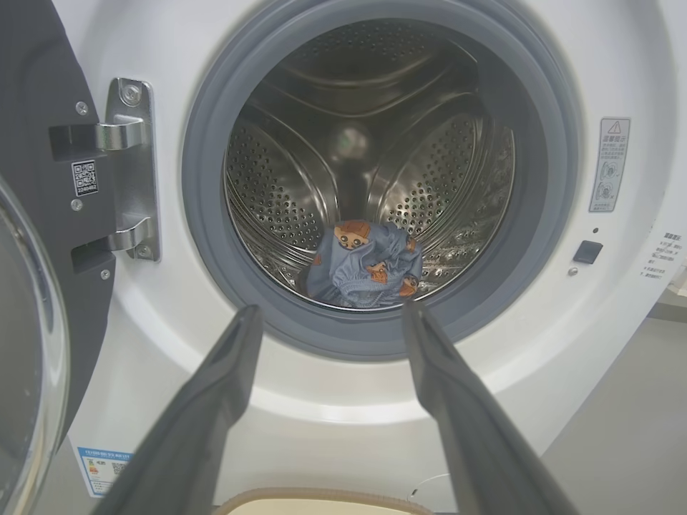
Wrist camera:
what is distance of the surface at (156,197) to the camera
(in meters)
It's 0.260m away.

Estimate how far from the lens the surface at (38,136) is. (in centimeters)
Approximately 16.2cm.

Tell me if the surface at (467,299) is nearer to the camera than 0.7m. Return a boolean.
True

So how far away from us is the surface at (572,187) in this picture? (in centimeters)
The camera is 28.3cm from the surface at (572,187).

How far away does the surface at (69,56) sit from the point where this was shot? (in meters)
Depth: 0.168m.

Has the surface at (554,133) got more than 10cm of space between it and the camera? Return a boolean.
True

